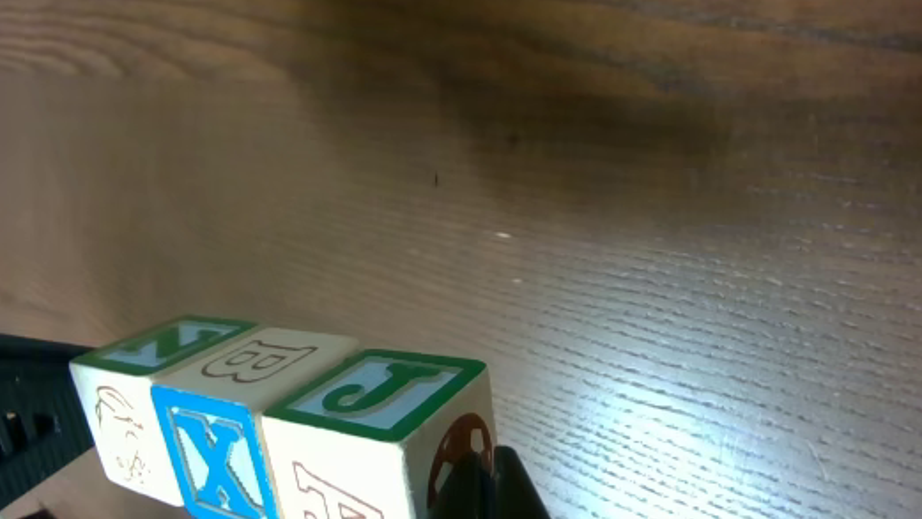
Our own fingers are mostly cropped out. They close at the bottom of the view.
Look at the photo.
Work out how far left or right the pale block at (117, 371) is from the claw. Use cm.
7.2 centimeters to the left.

wrist view, how much up or down to line the jaws with the pale block at (117, 371)? Use cm.
0.7 centimeters up.

whats the distance gripper tips -> the green-Z block at (381, 394)
Use cm.
Roughly 2.3 centimeters.

